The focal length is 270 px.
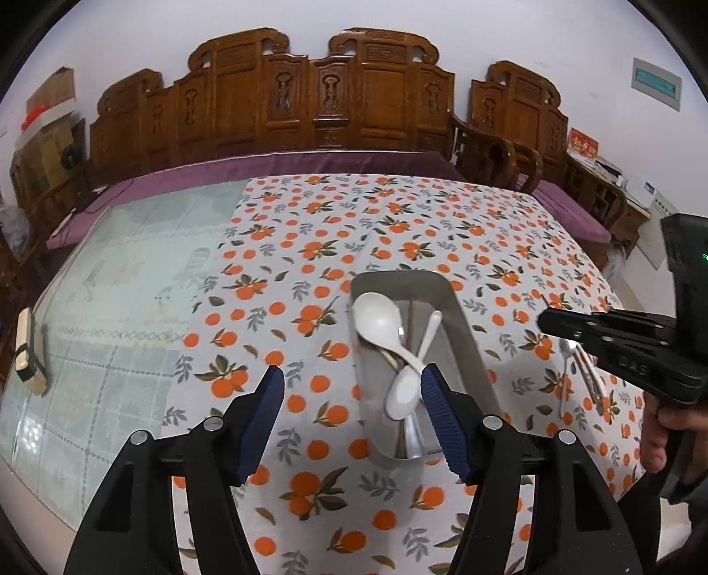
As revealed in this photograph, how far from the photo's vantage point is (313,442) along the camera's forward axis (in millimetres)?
235

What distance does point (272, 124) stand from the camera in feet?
3.407

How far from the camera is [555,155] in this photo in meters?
1.120

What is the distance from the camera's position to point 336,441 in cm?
23.8

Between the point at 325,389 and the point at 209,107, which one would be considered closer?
the point at 325,389

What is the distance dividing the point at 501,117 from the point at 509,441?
159.3cm

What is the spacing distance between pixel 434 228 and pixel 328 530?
497 millimetres

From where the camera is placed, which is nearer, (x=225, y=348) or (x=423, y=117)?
(x=225, y=348)

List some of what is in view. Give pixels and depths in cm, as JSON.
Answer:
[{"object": "large white ladle", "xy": [376, 316], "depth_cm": 29.7}, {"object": "small white spoon", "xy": [404, 389], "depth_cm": 25.4}, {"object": "grey metal tray", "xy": [460, 318], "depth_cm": 28.9}]

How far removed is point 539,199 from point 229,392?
1.215 metres

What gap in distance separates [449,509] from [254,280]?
0.377 m

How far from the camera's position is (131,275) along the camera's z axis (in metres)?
0.381

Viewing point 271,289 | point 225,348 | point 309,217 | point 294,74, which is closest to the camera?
point 225,348

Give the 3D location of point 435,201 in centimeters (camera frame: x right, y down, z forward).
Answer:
(18.6, -22.7, 57.0)

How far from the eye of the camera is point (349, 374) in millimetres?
287

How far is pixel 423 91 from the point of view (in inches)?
38.84

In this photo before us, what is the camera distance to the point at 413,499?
0.654 ft

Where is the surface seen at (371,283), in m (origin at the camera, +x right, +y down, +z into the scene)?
(0.022, -0.021, 0.325)
